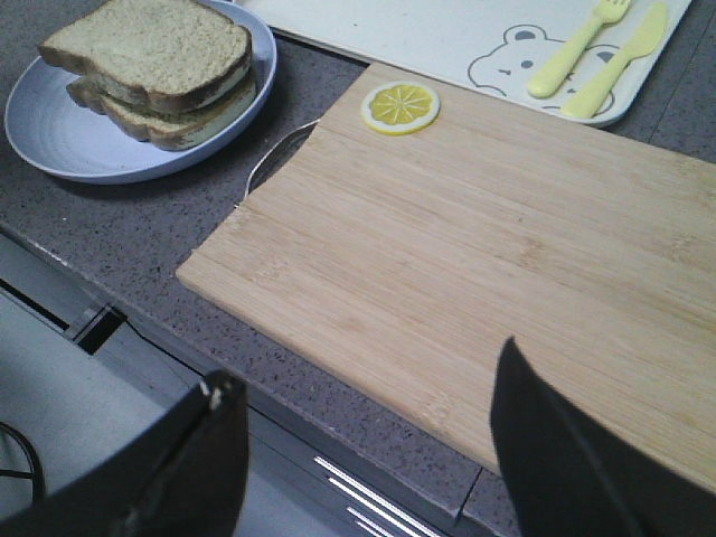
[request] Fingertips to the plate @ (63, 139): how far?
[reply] 0.439 metres
